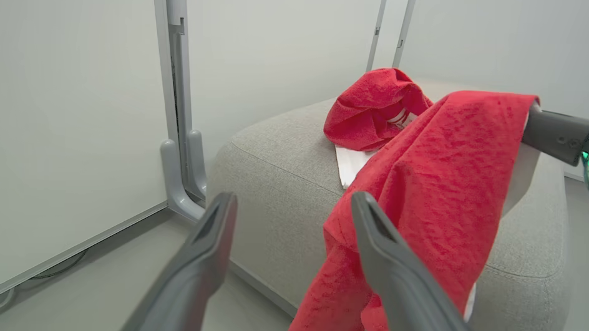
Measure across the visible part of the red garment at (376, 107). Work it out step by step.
Physical span ≈ 13.3 cm
Endpoints: (334, 143), (410, 79)
Apparent span = √((410 − 334)² + (143 − 79)²) = 99 px
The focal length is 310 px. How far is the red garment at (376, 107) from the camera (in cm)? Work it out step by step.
Distance from the camera = focal length × physical span ÷ apparent span = 310 × 13.3 ÷ 99 = 41.6 cm
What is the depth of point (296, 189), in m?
0.439
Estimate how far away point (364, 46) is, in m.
1.388
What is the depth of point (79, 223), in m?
0.606
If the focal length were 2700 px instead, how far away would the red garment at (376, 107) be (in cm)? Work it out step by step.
Distance from the camera = focal length × physical span ÷ apparent span = 2700 × 13.3 ÷ 99 = 362.7 cm
